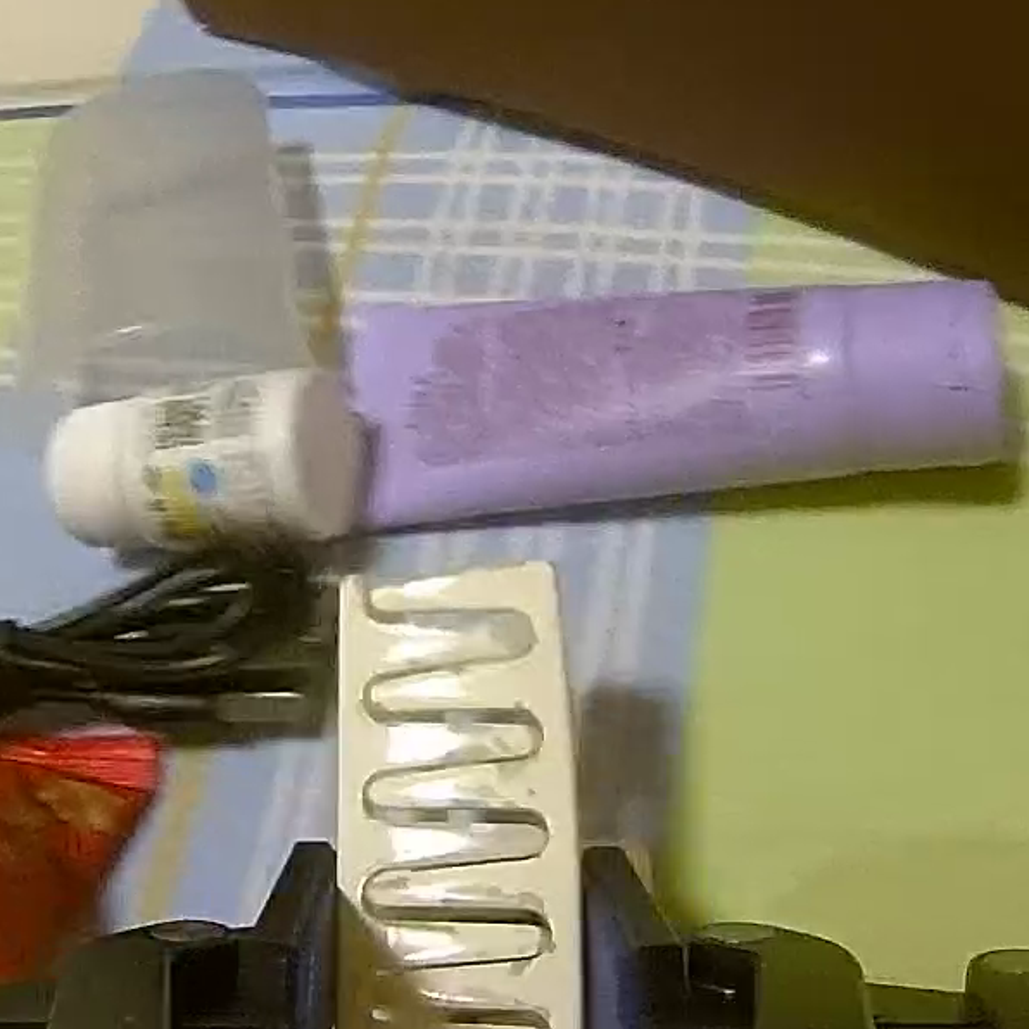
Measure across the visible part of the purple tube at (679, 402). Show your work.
Real size ≈ 3.1 cm
Opposite edges: (669, 294), (688, 492)
Size in pixels = √((688 - 669)² + (492 - 294)²) = 199 px
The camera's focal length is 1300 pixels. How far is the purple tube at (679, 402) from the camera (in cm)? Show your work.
Distance = focal length · real size / size in pixels = 1300 · 3.1 / 199 = 20.3 cm
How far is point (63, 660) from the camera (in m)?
0.193
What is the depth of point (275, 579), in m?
0.196
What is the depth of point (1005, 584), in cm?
18.9
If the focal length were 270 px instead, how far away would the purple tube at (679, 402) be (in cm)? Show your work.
Distance = focal length · real size / size in pixels = 270 · 3.1 / 199 = 4.2 cm
